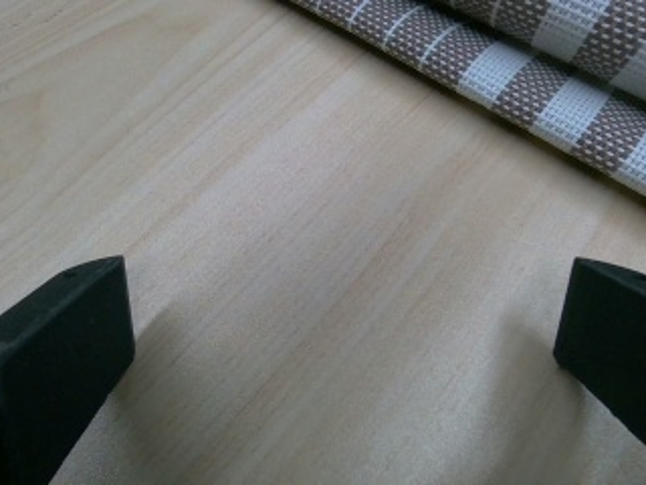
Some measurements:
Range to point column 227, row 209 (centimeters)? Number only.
11.3
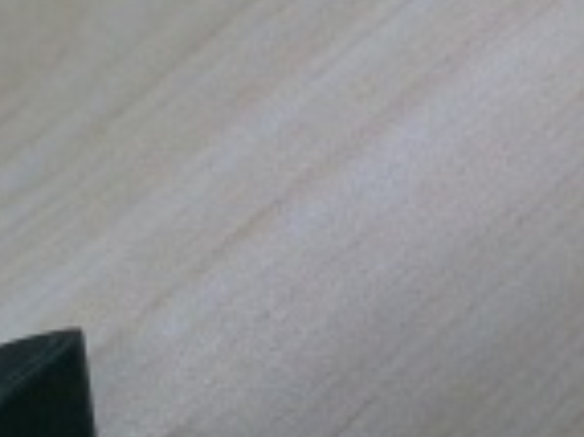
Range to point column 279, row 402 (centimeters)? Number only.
10.5
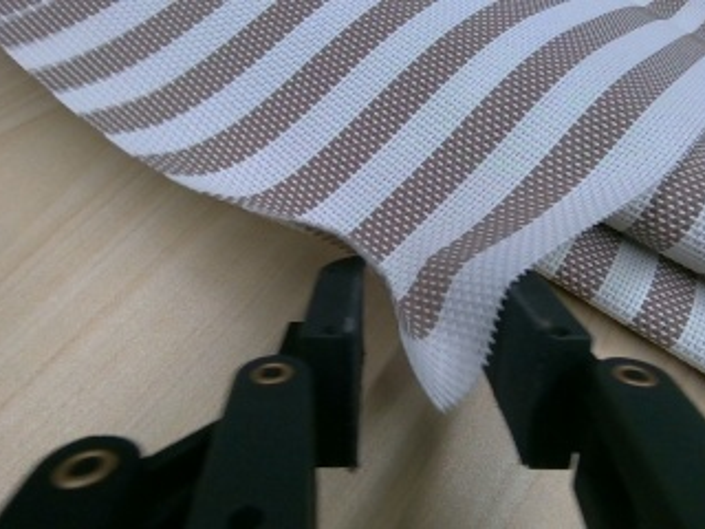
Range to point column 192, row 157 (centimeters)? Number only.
12.5
